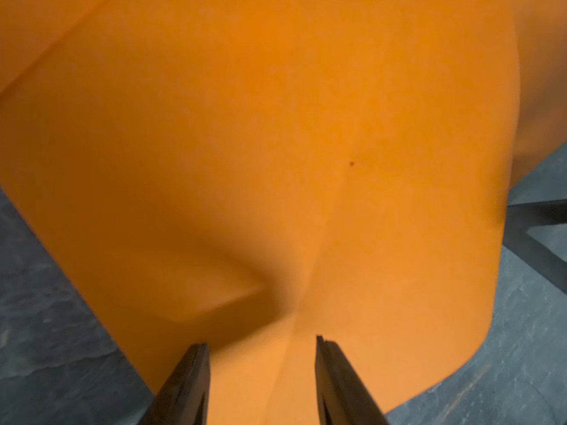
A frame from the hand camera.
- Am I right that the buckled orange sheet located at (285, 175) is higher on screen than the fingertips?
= yes
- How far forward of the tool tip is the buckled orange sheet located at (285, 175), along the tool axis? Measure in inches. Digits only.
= 1.0
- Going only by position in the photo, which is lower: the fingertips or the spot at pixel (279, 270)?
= the fingertips
